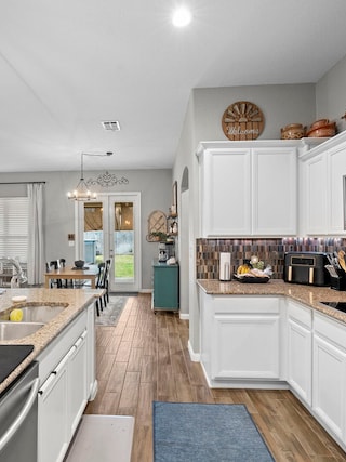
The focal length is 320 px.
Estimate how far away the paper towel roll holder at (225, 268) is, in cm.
320.7
